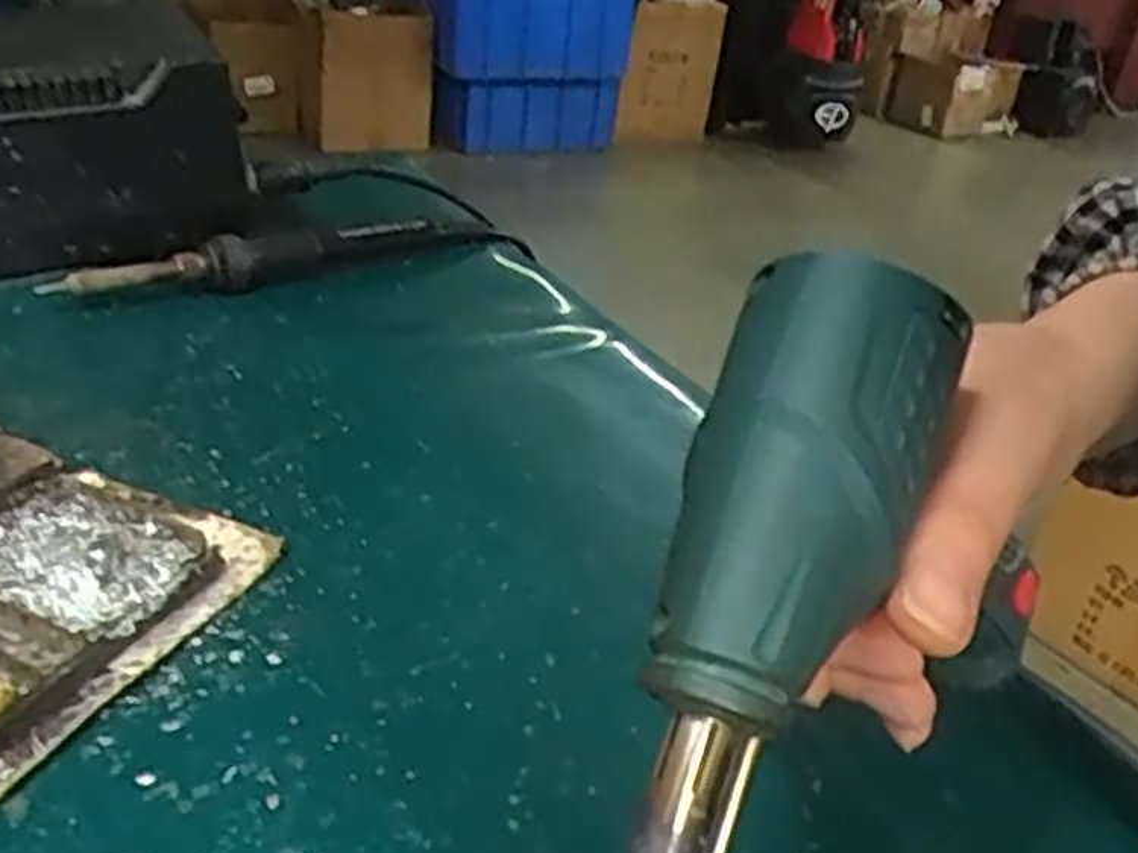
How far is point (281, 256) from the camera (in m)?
0.510
